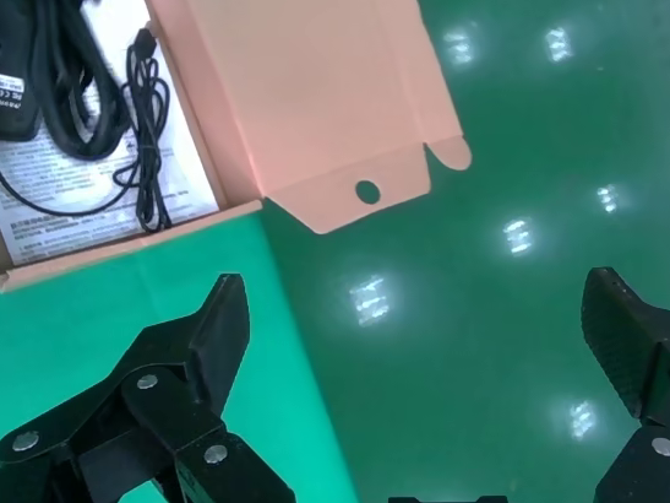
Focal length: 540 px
How much more distant from the viewpoint is the point at (320,443) than the point at (658,360)?
a: 74.8 centimeters
b: 34.8 centimeters
Answer: b: 34.8 centimeters
From the camera, how far is the point at (148,296)?
a: 20.9 centimeters
b: 40.5 centimeters
Answer: b: 40.5 centimeters
Depth check: which is nearer the camera, the point at (229,198) or the point at (18,55)?
a: the point at (229,198)
b: the point at (18,55)
Answer: b: the point at (18,55)
Is it the case that the point at (289,248) lies farther from the camera than the point at (108,285)?
a: Yes
b: No
Answer: a: Yes
how far away is the point at (229,198) from the point at (289,248)
a: 3.9 centimeters
b: 7.5 centimeters
c: 1.1 centimeters
d: 2.0 centimeters
Answer: b: 7.5 centimeters
The point at (658,360) is how far from the point at (18,55)?
a: 18.9 centimeters
b: 41.4 centimeters
Answer: b: 41.4 centimeters
